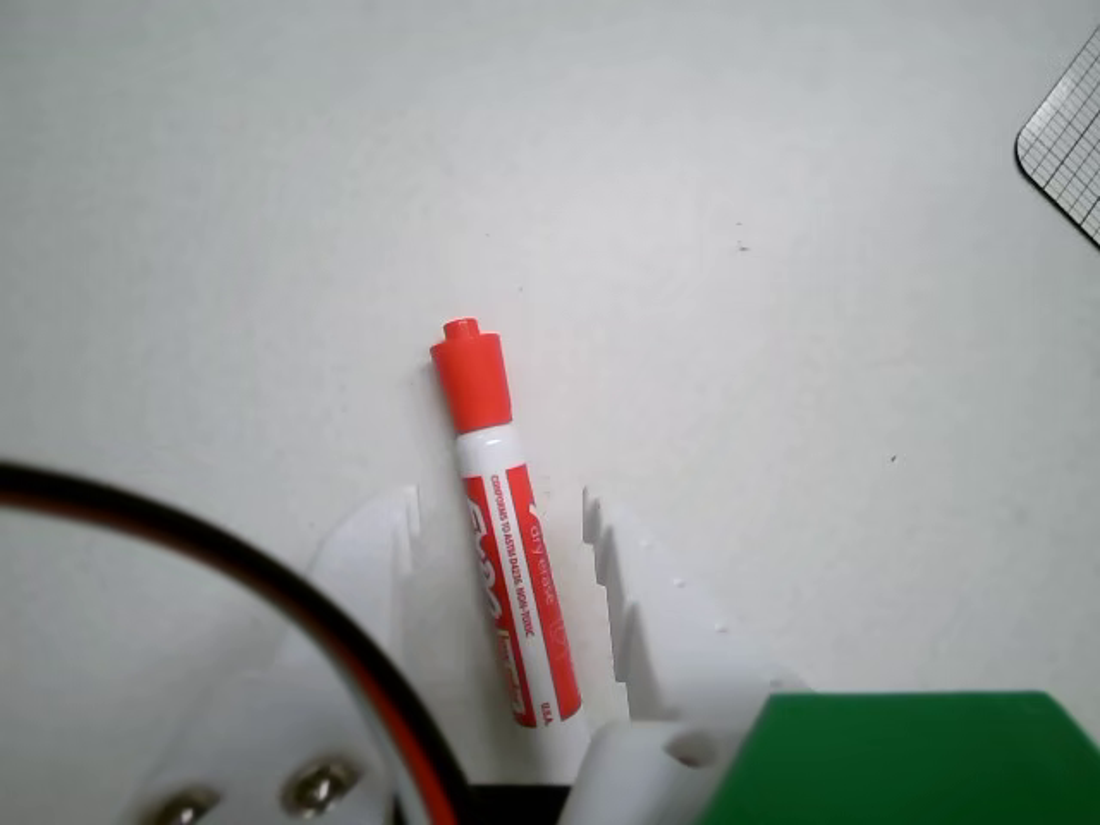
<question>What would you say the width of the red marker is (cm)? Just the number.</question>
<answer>1.8</answer>
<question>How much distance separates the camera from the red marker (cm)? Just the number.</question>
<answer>16.0</answer>
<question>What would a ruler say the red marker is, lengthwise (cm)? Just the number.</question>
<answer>11.3</answer>
